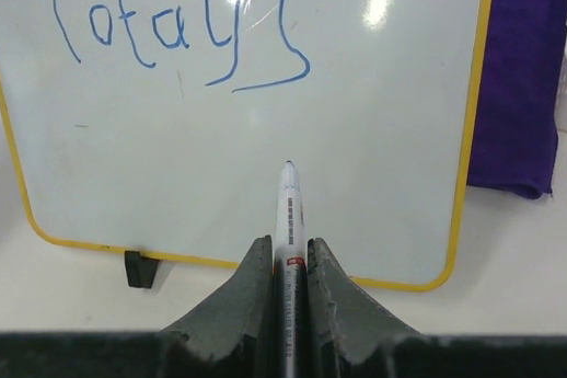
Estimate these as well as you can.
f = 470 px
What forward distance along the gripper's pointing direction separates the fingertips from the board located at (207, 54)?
18.6 cm
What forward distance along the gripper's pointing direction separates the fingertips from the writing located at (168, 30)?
19.7 cm
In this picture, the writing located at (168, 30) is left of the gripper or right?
left
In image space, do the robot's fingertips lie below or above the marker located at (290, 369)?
above
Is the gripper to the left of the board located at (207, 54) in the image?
no
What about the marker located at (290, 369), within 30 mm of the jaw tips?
no
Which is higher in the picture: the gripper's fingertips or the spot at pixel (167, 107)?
the spot at pixel (167, 107)
